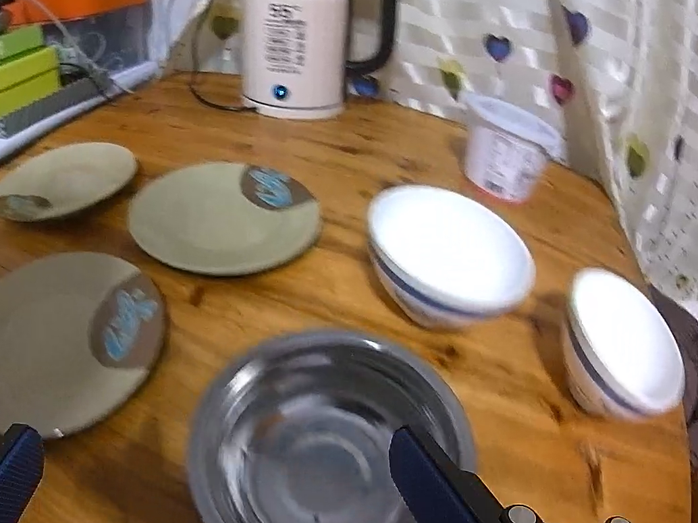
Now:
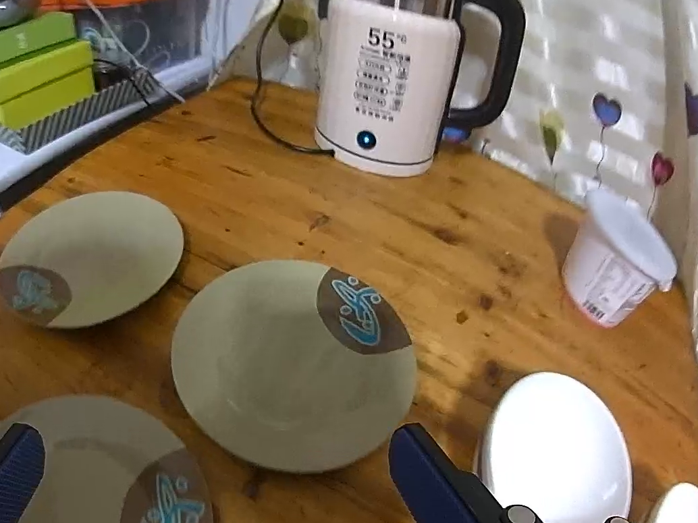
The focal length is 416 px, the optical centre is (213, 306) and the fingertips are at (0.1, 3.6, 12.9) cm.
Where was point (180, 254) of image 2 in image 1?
[134, 171]
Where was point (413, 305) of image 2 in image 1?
[319, 186]
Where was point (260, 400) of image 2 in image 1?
[199, 241]
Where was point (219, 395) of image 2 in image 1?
[167, 240]
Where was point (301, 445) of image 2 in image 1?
[231, 259]
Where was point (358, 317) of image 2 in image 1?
[272, 191]
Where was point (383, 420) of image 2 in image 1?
[295, 241]
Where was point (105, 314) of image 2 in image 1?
[76, 206]
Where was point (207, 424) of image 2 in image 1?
[158, 254]
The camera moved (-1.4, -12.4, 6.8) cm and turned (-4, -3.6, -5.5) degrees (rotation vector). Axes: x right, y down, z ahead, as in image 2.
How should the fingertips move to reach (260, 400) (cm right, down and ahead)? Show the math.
In image 1: (199, 241)
Lens distortion: small
Without the rotation = (199, 241) rotated by (4, 3.6, 5.5) degrees = (233, 211)
Disparity in y = 211 - 400 = -189 px
Pixels from centre = 211 - 306 = -95 px
Depth = (focal length × move down - pixels from centre × move ahead) / disparity = (416 × (-12.4) - (-95) × 6.8) / (-189) = (-5158.4 - (-646)) / (-189) = -4512.4 / (-189) = 23.9 cm
Right of the camera = (x - centre x) × depth / focal length = (260 - 213) × 23.9 / 416 = 2.7 cm
Down from the camera = (y - centre y) × depth / focal length = (400 - 306) × 23.9 / 416 = 5.4 cm
From the fingertips = (right, down, depth) - fingertips = (2.7, 5.4, 23.9) - (0.1, 3.6, 12.9) = (2.6, 1.8, 11.0) cm
Between the fingers? no
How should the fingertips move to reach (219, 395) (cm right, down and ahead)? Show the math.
In image 1: (167, 240)
Lens distortion: small
Without the rotation = (167, 240) rotated by (4, 3.6, 5.5) degrees = (201, 207)
Disparity in y = 207 - 395 = -188 px
Pixels from centre = 207 - 306 = -99 px
Depth = (focal length × move down - pixels from centre × move ahead) / disparity = (416 × (-12.4) - (-99) × 6.8) / (-188) = (-5158.4 - (-673.2)) / (-188) = -4485.2 / (-188) = 23.9 cm
Right of the camera = (x - centre x) × depth / focal length = (219 - 213) × 23.9 / 416 = 0.3 cm
Down from the camera = (y - centre y) × depth / focal length = (395 - 306) × 23.9 / 416 = 5.1 cm
From the fingertips = (right, down, depth) - fingertips = (0.3, 5.1, 23.9) - (0.1, 3.6, 12.9) = (0.2, 1.5, 11.0) cm
Between the fingers? no
